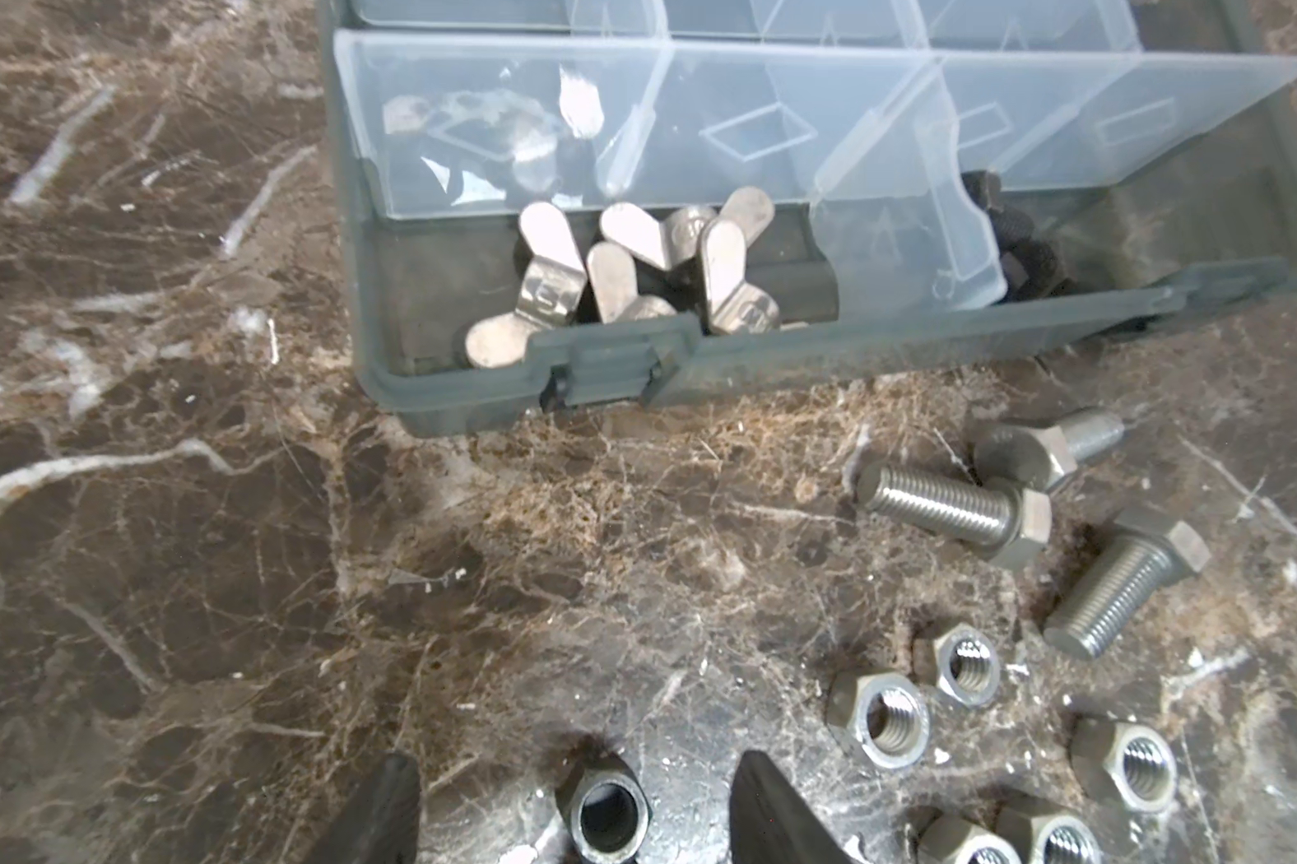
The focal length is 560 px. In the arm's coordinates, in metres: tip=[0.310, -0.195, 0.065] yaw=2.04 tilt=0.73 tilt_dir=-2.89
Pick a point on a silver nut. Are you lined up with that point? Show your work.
Silver nut: at (1123, 763)
Where the gripper would land, going straight down: (532, 724)
Error right in the image ≈ 0.191 m
Error up in the image ≈ -0.017 m
Image right, in the arm's axes = (cos(yaw), sin(yaw)) = (cos(2.04), sin(2.04)) = (-0.452, 0.892)
Image up, in the arm's axes = (-sin(yaw), cos(yaw)) = (-0.892, -0.452)
Move = error right * image right + error up * image up = 0.191 * (-0.452, 0.892) + (-0.017) * (-0.892, -0.452) = (-0.071, 0.178) m
New position = tip + move = (0.310, -0.195) + (-0.071, 0.178) = (0.239, -0.017) m
Distance to move = sqrt((-0.071)^2 + 0.178^2) = 0.192 m
Lined up (within 0.02 m)? 0.192 >= 0.02, so no
